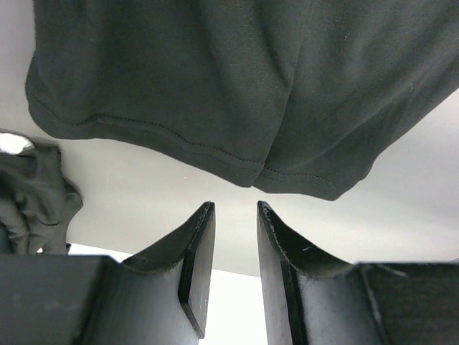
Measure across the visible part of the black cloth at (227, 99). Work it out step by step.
True span ~ 21.1 cm
Edges: (28, 99), (443, 99)
Apparent span = 443 - 28 = 415 px
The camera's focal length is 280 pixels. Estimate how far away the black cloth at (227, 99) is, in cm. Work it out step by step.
Distance from the camera = focal length * true span / apparent span = 280 * 21.1 / 415 = 14.2 cm
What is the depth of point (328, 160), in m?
0.17
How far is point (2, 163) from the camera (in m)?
0.17
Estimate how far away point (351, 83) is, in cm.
14.0
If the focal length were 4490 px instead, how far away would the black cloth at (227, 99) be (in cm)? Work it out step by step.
Distance from the camera = focal length * true span / apparent span = 4490 * 21.1 / 415 = 228.3 cm
